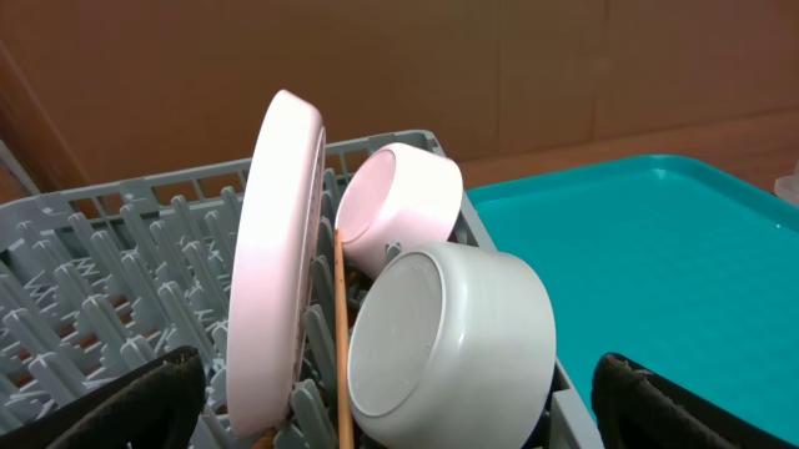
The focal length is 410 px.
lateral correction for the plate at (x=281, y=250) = left
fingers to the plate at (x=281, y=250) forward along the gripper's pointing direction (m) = 0.063
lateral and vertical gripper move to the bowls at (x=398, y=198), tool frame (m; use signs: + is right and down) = [-0.001, 0.033]
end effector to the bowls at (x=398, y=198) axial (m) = 0.186
